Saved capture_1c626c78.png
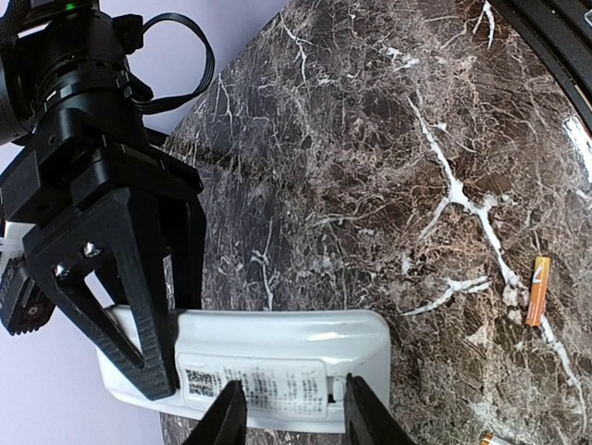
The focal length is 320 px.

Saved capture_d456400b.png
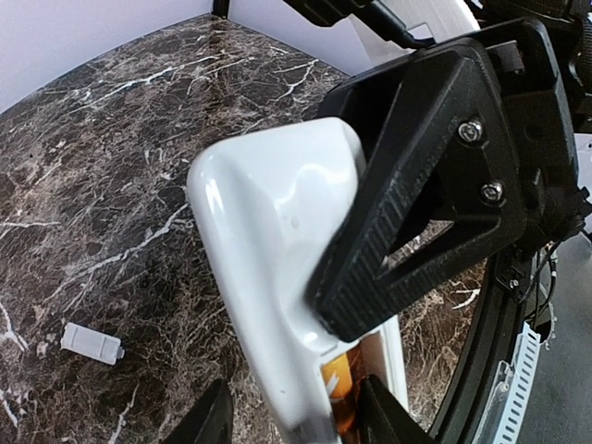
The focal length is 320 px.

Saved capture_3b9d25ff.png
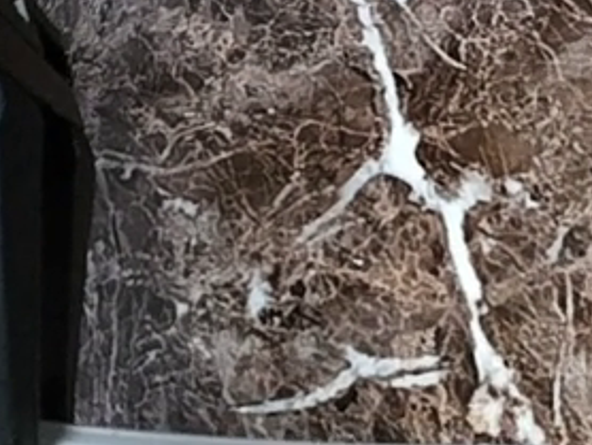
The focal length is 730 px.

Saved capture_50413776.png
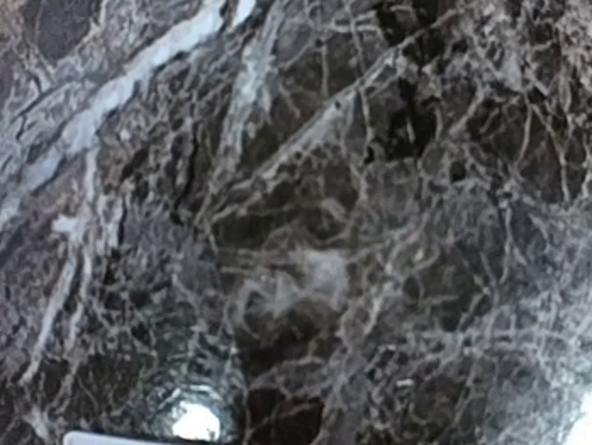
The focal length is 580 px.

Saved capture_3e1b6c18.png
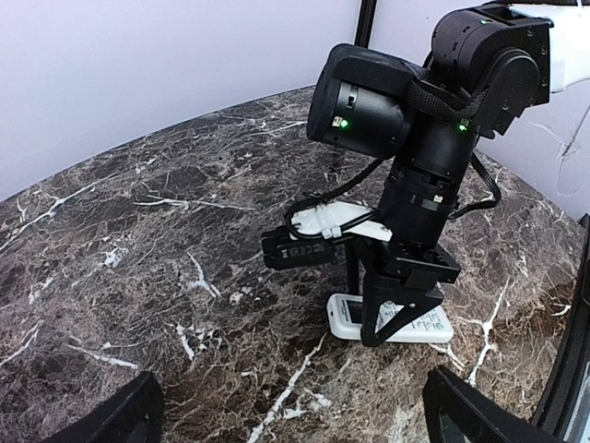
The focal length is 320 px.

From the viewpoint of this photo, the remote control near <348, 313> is 0.273 meters away.
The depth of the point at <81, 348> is 0.255 meters.
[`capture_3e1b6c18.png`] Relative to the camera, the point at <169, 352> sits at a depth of 0.269 meters.
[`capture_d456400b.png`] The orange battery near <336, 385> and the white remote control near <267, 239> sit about 0.048 meters from each other.
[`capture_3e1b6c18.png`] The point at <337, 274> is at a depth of 0.349 meters.
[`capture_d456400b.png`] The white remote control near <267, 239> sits 0.069 meters from the camera.
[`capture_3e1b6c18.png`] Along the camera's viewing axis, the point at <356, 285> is 0.296 meters out.
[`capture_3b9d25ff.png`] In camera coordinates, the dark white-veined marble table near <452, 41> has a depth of 0.231 meters.
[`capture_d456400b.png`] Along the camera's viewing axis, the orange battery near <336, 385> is 0.082 meters out.
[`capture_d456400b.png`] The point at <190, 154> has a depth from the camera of 0.358 meters.
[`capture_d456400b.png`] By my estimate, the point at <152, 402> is 0.213 meters from the camera.
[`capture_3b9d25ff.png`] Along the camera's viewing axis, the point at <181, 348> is 0.254 meters out.
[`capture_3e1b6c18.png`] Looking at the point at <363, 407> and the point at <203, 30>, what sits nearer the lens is the point at <363, 407>.
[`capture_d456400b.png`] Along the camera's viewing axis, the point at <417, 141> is 0.069 meters out.
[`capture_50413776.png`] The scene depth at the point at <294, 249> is 0.096 meters.
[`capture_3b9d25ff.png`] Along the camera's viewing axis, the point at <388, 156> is 0.234 meters out.
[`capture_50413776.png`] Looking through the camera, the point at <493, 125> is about 0.092 meters away.
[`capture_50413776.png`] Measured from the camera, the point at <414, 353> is 0.094 meters away.
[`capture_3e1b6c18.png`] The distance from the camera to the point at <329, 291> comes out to 0.334 meters.
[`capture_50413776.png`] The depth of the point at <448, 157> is 0.093 meters.
